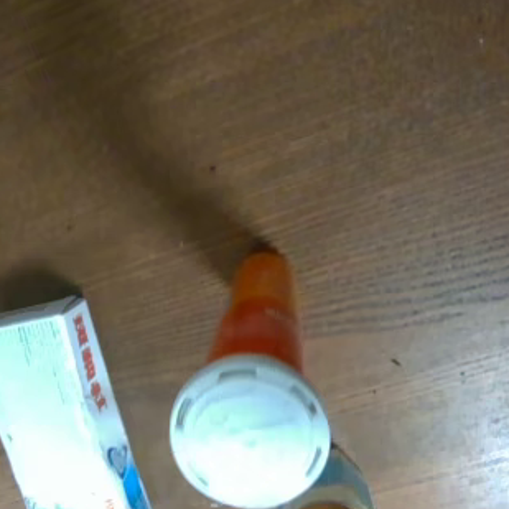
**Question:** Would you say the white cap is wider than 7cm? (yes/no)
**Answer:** No

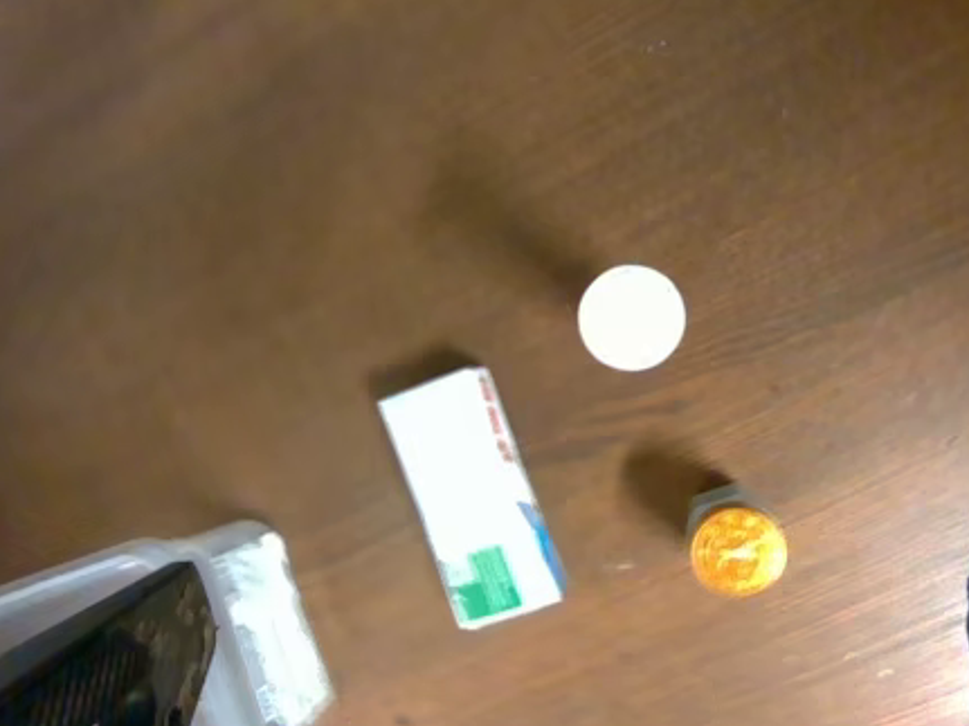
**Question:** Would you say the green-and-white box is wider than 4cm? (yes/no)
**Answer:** Yes

